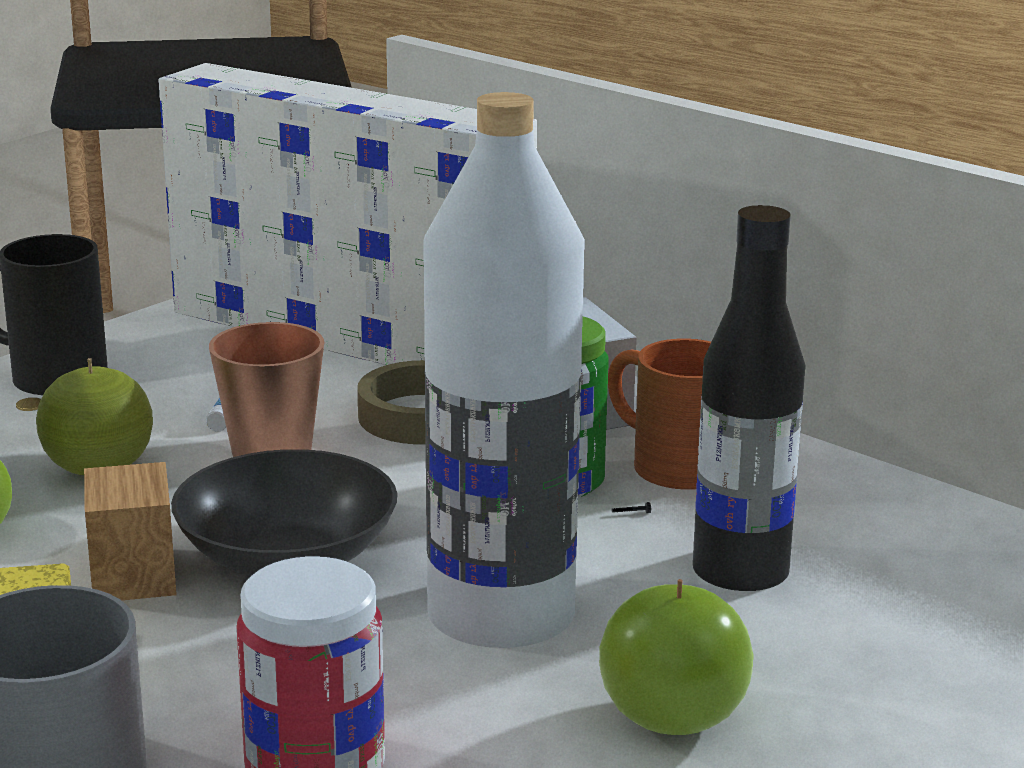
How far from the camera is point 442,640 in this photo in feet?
3.592

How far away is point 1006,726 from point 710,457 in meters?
0.231

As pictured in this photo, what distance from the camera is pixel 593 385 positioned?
1.226 metres

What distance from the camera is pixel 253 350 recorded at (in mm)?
1322

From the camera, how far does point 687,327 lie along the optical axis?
1576 mm

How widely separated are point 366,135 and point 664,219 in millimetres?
288

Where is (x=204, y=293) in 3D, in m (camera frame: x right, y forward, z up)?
(-0.249, 1.533, 0.073)

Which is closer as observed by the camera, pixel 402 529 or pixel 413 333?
pixel 402 529

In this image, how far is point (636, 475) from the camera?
1.292 m

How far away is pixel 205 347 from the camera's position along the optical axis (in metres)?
1.491

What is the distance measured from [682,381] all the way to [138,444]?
36.5 centimetres

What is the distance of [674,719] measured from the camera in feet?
3.210

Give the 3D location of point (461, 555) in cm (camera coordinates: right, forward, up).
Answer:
(-2.9, 107.1, -9.7)

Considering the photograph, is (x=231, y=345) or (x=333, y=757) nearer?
(x=333, y=757)

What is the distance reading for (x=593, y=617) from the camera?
1120 millimetres

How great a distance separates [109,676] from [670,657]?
0.281 m

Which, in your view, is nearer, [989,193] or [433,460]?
[433,460]
